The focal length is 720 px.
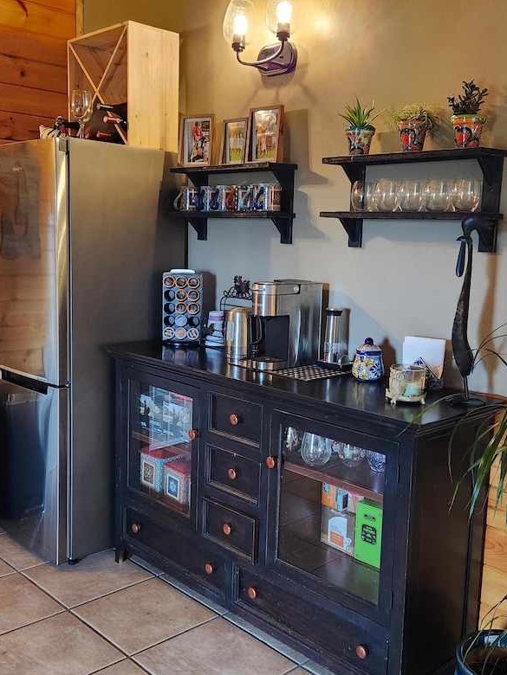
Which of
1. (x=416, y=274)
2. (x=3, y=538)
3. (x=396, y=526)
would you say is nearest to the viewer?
(x=396, y=526)

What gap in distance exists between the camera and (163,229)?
3.15 m

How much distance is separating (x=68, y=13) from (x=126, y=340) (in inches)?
68.7

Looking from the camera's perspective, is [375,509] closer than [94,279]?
Yes

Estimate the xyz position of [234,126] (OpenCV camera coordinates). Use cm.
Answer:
(-8, -88, 299)

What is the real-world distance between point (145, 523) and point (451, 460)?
134 cm

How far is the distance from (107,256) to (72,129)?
2.46ft

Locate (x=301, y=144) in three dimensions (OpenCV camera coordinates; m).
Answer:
(0.18, -0.75, 2.78)

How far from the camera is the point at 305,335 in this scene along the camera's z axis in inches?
104

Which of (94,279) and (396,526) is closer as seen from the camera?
(396,526)

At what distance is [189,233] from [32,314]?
0.82 meters

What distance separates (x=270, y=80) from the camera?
2.88 m

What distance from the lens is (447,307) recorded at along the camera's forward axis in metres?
2.36

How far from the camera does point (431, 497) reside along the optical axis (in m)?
2.01

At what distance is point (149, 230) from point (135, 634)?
5.28ft

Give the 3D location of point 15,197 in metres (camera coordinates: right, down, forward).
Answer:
(-0.97, -0.57, 2.90)

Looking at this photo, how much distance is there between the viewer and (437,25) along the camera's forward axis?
231cm

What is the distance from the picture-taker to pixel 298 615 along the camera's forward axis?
2280 millimetres

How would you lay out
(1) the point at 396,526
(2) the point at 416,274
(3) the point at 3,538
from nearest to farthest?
(1) the point at 396,526 → (2) the point at 416,274 → (3) the point at 3,538

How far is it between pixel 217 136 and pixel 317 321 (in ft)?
3.35

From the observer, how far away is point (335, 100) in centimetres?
264

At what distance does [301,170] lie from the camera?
9.17 ft
